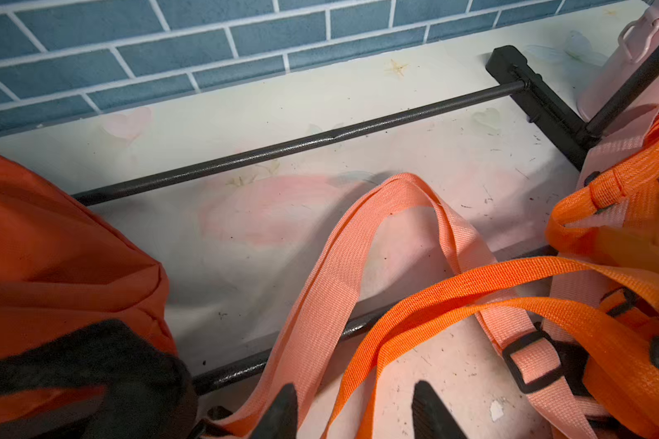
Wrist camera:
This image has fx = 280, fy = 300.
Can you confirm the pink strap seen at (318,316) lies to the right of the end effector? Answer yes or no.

no

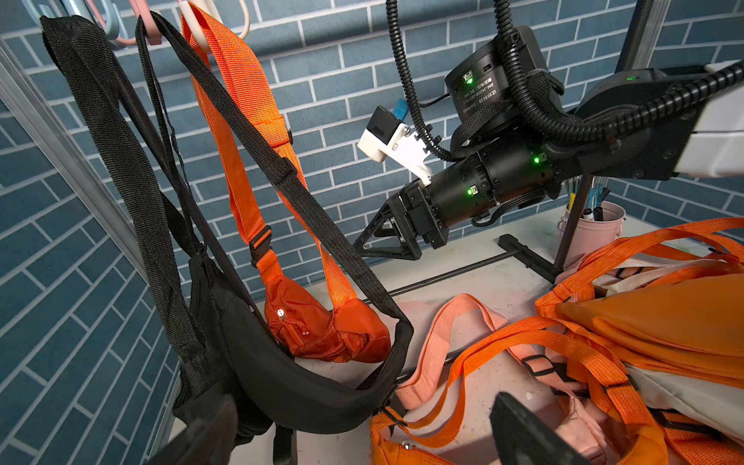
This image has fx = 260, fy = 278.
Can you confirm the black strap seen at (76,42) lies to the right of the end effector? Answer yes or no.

no

